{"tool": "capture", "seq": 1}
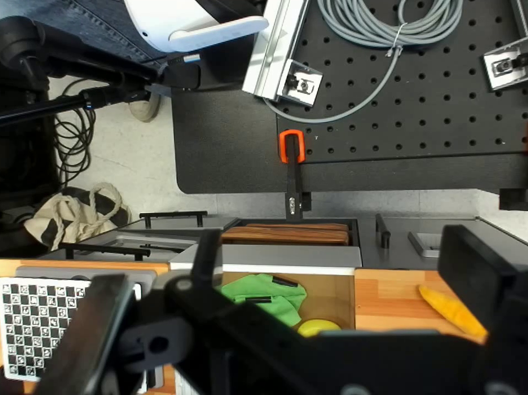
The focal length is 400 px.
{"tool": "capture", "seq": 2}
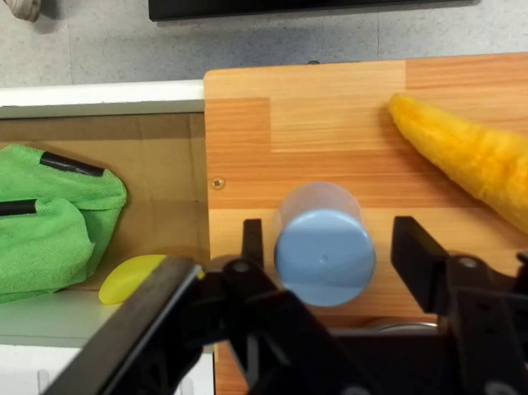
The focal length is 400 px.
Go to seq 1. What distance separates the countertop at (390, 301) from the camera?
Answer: Relative to the camera, the countertop at (390, 301) sits at a depth of 654mm.
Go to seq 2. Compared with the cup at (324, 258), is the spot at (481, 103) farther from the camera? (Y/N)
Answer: Y.
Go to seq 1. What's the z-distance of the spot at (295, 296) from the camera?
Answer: From where the picture was taken, the spot at (295, 296) is about 777mm away.
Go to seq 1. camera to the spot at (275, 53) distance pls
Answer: The camera's distance to the spot at (275, 53) comes out to 465mm.
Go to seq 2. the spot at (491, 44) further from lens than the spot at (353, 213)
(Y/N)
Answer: Y.
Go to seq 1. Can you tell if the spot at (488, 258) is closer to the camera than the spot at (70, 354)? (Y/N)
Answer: N.
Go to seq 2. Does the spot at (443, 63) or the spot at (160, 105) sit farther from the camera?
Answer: Of the spot at (443, 63) and the spot at (160, 105), the more remote from the camera is the spot at (160, 105).
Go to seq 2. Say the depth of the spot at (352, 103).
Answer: The camera sees the spot at (352, 103) at a depth of 216mm.
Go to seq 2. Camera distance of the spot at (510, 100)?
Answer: The depth at the spot at (510, 100) is 204mm.
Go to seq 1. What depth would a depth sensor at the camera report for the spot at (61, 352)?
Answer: The camera's distance to the spot at (61, 352) comes out to 87mm.
